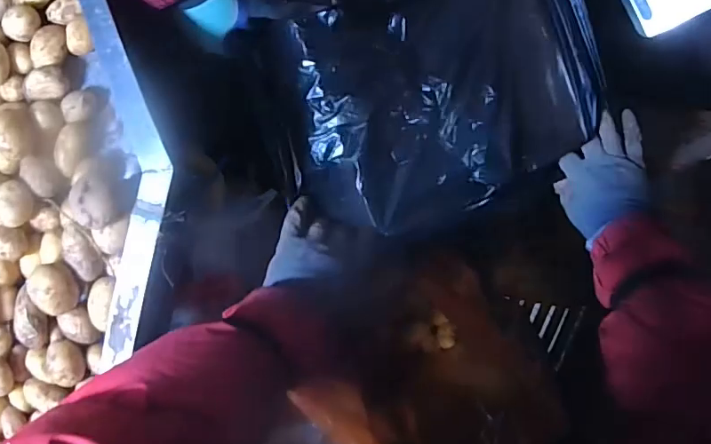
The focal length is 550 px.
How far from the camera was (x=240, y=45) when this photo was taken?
0.537 meters

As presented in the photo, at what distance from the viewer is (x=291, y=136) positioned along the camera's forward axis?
542 millimetres

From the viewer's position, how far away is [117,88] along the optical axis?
15.66 inches

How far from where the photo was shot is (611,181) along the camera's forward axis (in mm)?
520

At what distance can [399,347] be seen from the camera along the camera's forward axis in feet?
3.427

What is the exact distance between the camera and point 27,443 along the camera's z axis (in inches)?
9.19

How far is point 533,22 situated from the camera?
52.2 centimetres

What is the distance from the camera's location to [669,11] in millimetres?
513
